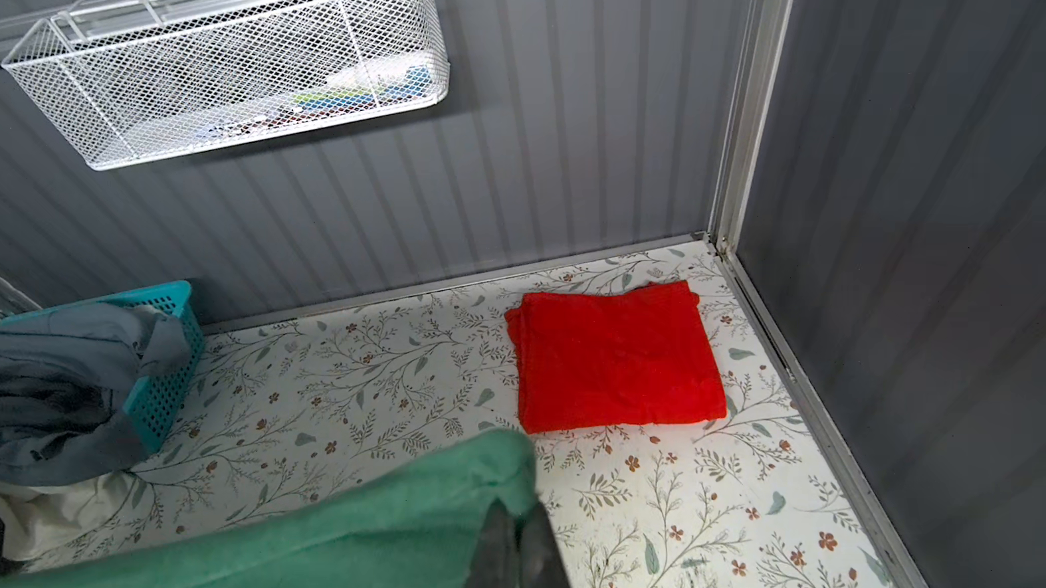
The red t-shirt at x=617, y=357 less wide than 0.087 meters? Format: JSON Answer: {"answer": false}
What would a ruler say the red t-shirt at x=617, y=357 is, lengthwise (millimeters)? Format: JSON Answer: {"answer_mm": 253}
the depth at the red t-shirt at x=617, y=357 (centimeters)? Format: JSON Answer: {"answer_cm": 58.3}
